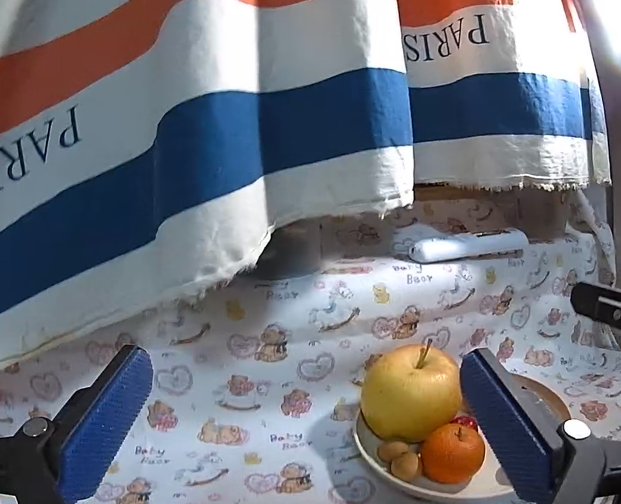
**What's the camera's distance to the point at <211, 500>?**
22.9 cm

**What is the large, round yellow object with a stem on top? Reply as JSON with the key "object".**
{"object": "apple"}

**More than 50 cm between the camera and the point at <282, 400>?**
no

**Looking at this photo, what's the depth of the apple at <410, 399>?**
25.9 cm

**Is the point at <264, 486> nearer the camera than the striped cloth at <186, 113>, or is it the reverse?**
the striped cloth at <186, 113>

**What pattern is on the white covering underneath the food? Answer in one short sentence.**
It is printed with cartoon bears, hearts, rocking horses and the words "Baby Bear".

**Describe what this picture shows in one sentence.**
A robot gripper faces a plate of fruit on a cartoon-print cloth, with striped fabric hanging across the top of the view.

